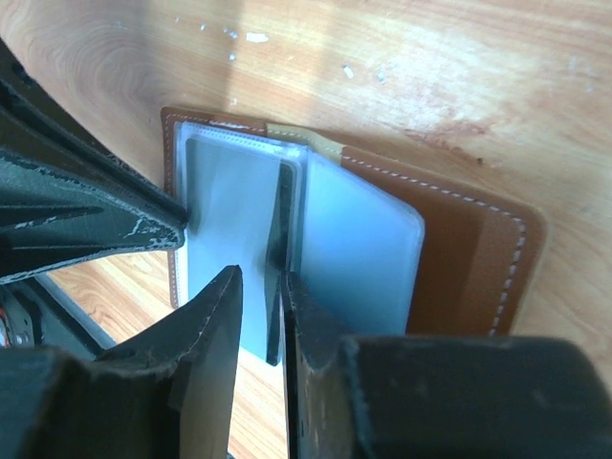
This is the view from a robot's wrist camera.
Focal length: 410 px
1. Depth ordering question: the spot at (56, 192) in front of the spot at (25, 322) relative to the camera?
yes
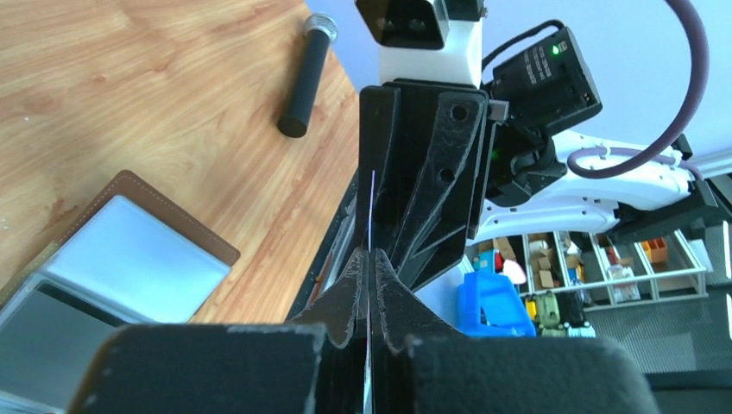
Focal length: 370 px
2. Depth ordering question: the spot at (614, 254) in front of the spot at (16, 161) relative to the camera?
no
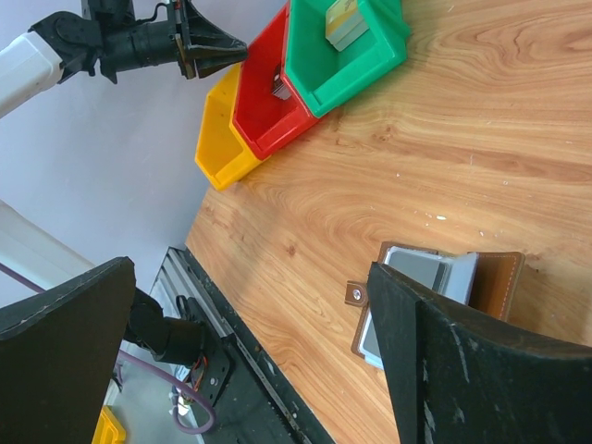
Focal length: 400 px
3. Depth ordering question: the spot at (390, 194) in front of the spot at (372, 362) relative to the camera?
no
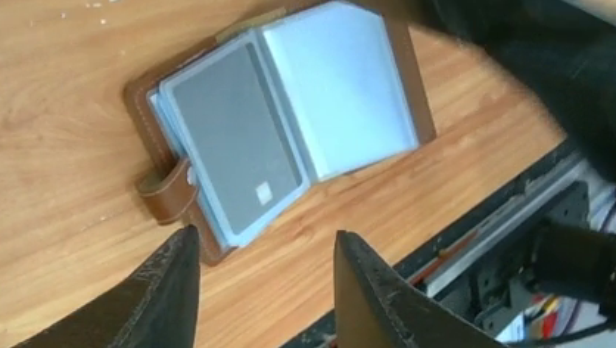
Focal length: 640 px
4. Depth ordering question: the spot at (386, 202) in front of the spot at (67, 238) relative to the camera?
no
